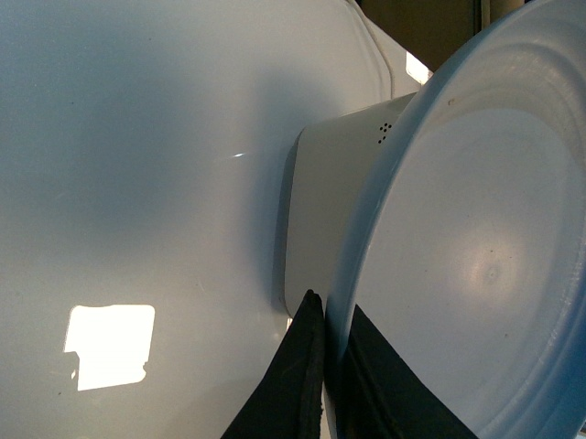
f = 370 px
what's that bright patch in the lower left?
a glare or light reflection
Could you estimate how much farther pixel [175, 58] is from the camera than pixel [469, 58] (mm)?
277 mm.
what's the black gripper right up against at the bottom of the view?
the rim of the round dish
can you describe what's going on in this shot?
a black gripper is at the rim of a round, pale dish with a bluish edge, which is tilted up on its side. behind it there's a pale boxy object on a smooth, light surface with some bright glare on it.
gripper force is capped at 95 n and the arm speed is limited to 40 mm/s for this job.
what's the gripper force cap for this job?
the gripper force is capped at 95 n.
